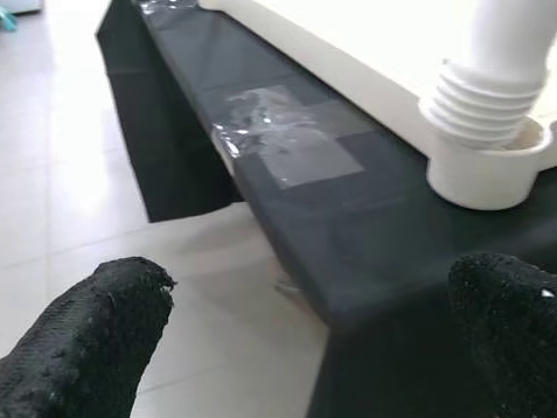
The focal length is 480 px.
The spot at 346,281 lies at roughly 23 cm from the camera.
The image puts the spot at 387,110 at a depth of 34 cm.
In camera coordinates, the spot at 315,221 has a depth of 26 cm.
Comparing the spot at 550,387 and the spot at 197,97, the more distant object is the spot at 197,97.
The distance of the spot at 387,110 from the spot at 56,406 is about 32 cm.
